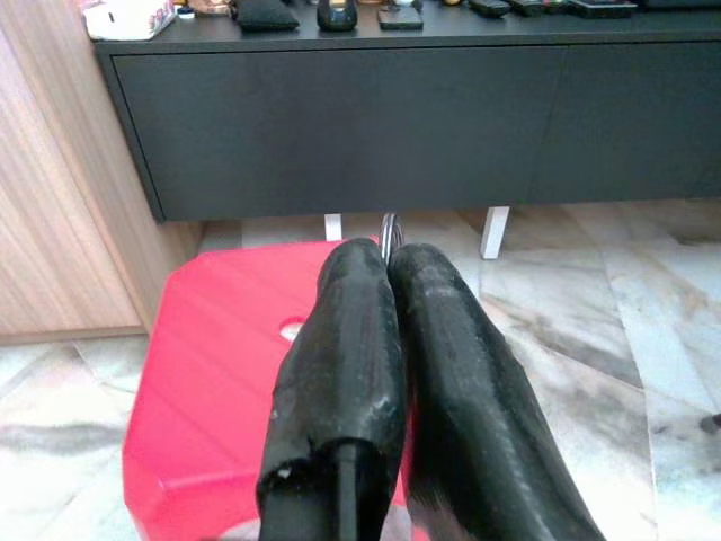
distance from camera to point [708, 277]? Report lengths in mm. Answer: around 1113 millimetres
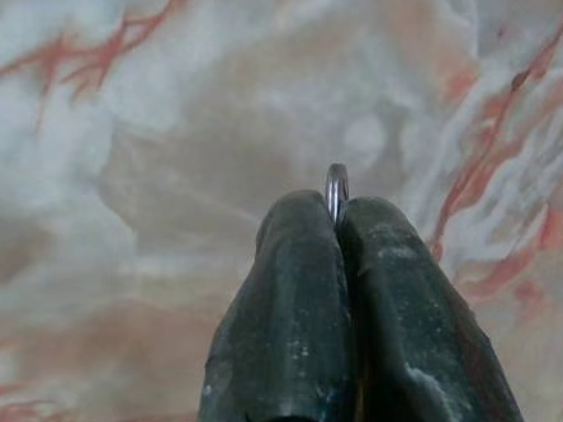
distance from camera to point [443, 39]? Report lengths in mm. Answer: around 257 millimetres
